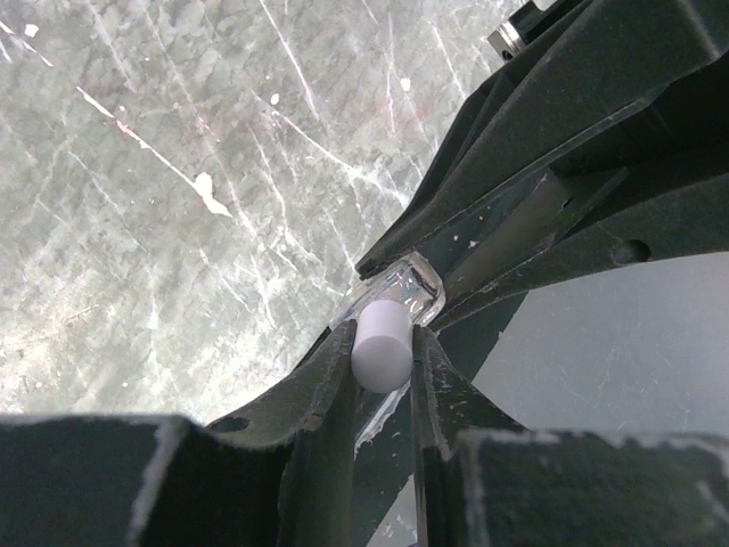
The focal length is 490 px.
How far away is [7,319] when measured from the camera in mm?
300

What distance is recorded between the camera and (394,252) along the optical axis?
0.155 m

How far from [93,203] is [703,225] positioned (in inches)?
12.74

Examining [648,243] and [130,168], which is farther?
[130,168]

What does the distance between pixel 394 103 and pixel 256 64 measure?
106 mm

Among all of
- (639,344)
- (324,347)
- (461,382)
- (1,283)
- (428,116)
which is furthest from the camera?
(639,344)

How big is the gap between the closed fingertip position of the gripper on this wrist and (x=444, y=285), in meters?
0.025

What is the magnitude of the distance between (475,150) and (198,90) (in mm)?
270

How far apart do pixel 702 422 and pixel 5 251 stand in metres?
0.647

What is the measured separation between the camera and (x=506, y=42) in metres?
0.154

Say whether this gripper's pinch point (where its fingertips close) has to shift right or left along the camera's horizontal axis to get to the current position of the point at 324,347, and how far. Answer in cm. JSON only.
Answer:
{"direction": "left", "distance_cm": 1.8}

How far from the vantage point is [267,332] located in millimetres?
352

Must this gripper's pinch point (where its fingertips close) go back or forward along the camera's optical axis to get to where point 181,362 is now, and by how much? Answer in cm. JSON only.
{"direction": "forward", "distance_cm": 18.3}

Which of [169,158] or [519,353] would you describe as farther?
[519,353]

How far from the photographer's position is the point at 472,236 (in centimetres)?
41.1

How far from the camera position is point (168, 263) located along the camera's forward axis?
12.99 inches

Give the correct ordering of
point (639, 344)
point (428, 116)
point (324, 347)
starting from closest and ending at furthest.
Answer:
point (324, 347) → point (428, 116) → point (639, 344)

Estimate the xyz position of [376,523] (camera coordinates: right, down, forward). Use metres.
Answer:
(0.010, 0.191, 0.373)

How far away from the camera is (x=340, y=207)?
37.2 centimetres

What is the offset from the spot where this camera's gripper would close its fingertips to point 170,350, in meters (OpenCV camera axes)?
(-0.133, 0.031, 0.181)

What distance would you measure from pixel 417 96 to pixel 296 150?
0.368 feet

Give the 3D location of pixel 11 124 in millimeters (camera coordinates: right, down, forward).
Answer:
(-203, -86, 303)

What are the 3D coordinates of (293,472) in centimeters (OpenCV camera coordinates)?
(-0.8, 2.2, 5.6)

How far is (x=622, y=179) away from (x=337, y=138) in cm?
28.2

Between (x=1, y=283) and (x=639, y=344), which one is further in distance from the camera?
(x=639, y=344)

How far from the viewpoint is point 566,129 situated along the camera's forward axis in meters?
0.105

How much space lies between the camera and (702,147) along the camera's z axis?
9.7 cm
